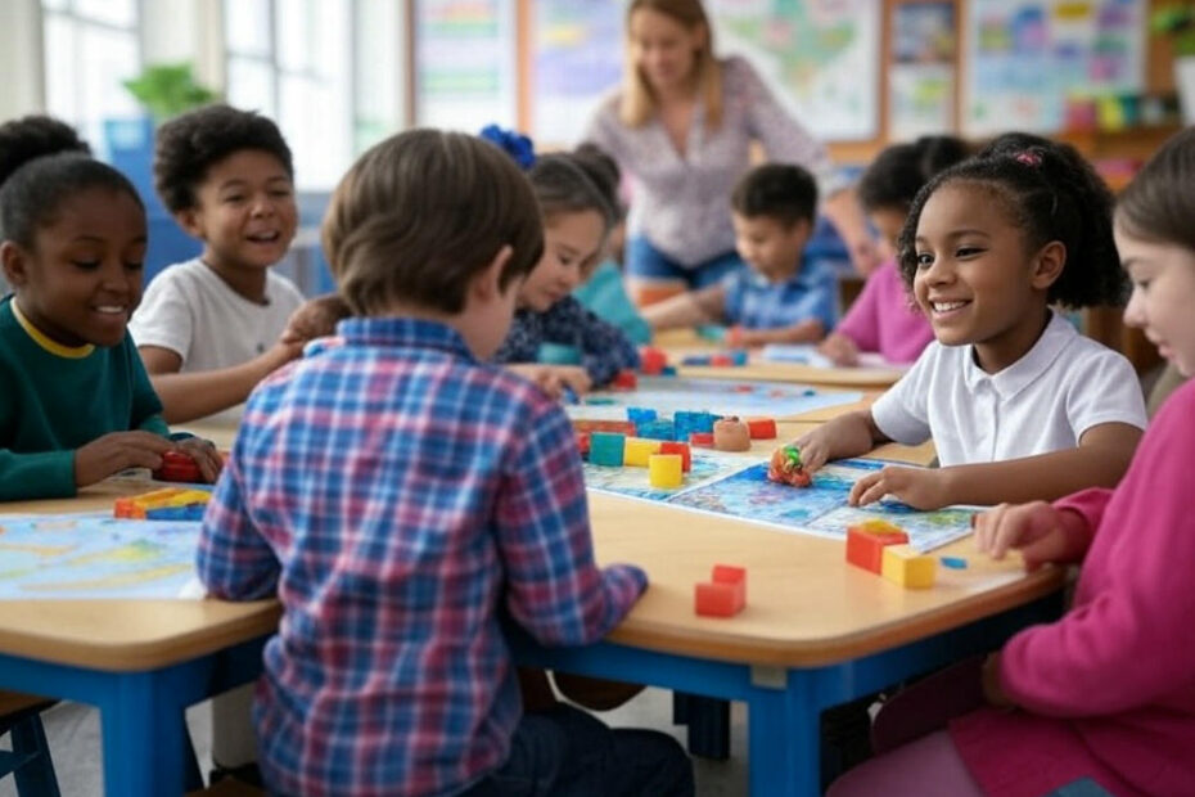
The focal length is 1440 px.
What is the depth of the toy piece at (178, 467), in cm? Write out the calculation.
Edge pixels: (153, 474), (204, 479)
Actual size ≈ 6.7 cm
Size in pixels = sqrt((204 - 153)^2 + (479 - 474)^2) = 51 px
Depth = focal length * actual size / size in pixels = 1440 * 6.7 / 51 = 189.2 cm
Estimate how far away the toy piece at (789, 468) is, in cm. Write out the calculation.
Edge pixels: (767, 474), (810, 474)
Actual size ≈ 5.5 cm
Size in pixels = 810 - 767 = 43 px
Depth = focal length * actual size / size in pixels = 1440 * 5.5 / 43 = 184.2 cm
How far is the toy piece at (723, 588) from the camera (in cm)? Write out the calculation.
Edge pixels: (720, 564), (720, 618)
Actual size ≈ 4.7 cm
Size in pixels = 618 - 564 = 54 px
Depth = focal length * actual size / size in pixels = 1440 * 4.7 / 54 = 125.3 cm
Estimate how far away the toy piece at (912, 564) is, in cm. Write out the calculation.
Edge pixels: (881, 567), (937, 567)
Actual size ≈ 5.2 cm
Size in pixels = 937 - 881 = 56 px
Depth = focal length * actual size / size in pixels = 1440 * 5.2 / 56 = 133.7 cm
